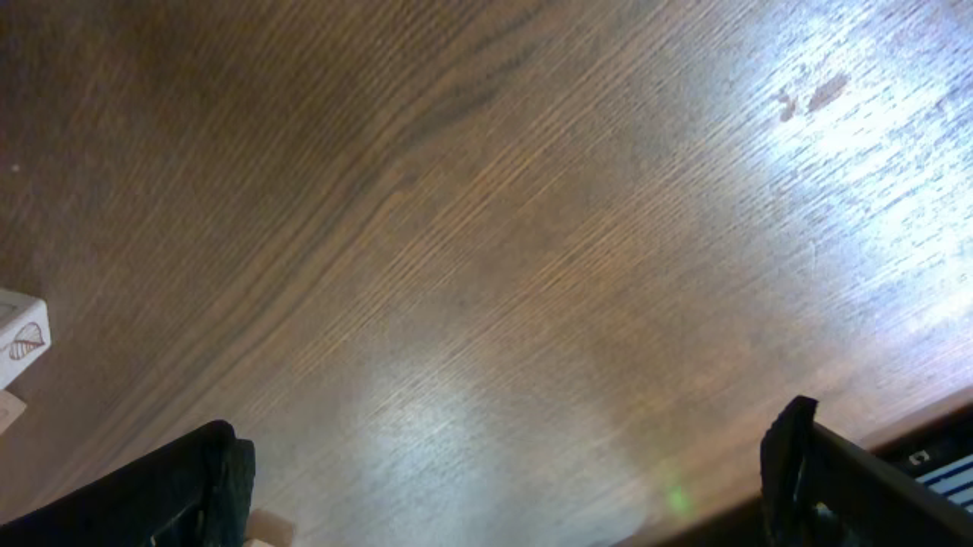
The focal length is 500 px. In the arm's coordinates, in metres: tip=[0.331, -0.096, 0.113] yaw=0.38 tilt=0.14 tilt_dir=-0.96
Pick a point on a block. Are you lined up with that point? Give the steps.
Block: at (25, 328)
Going straight down, the gripper lands at: (474, 195)
Error right in the picture ≈ -0.198 m
Error up in the picture ≈ -0.056 m
Picture right, in the arm's axes = (cos(yaw), sin(yaw)) = (cos(0.38), sin(0.38)) = (0.929, 0.371)
Picture up, in the arm's axes = (-sin(yaw), cos(yaw)) = (-0.371, 0.929)
Move = error right * picture right + error up * picture up = -0.198 * (0.929, 0.371) + (-0.056) * (-0.371, 0.929) = (-0.163, -0.125) m
Goal = tip + move = (0.331, -0.096) + (-0.163, -0.125) = (0.168, -0.221) m
Distance to move = sqrt((-0.163)^2 + (-0.125)^2) = 0.205 m
Lined up (within 0.02 m)? 0.205 >= 0.02, so no
